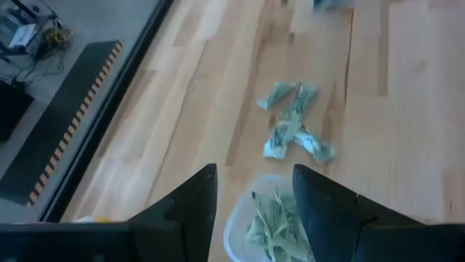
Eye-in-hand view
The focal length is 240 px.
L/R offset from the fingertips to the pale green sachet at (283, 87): Right: 54 mm.
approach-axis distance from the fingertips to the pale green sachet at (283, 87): 220 mm.
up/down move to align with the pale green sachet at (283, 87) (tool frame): Up: 5 mm.
